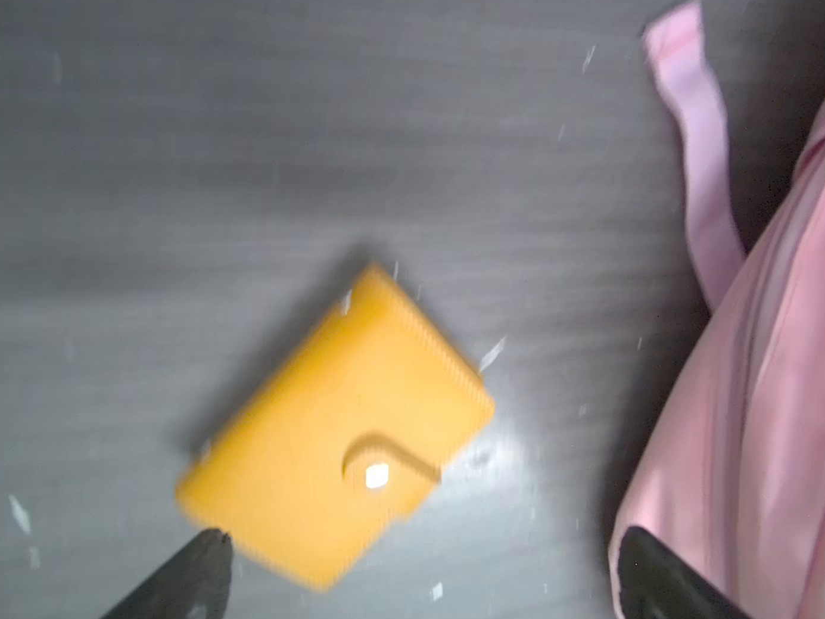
(1) Which image half, right or left, should the arm drop a lid in so it shares a side with the strap at (672, 37)?
Solution: right
(2) If the pink bag at (803, 484) were knocked straight sideways toward the closer of the photo's left and right edges, which edge would it head for, right or left?
Solution: right
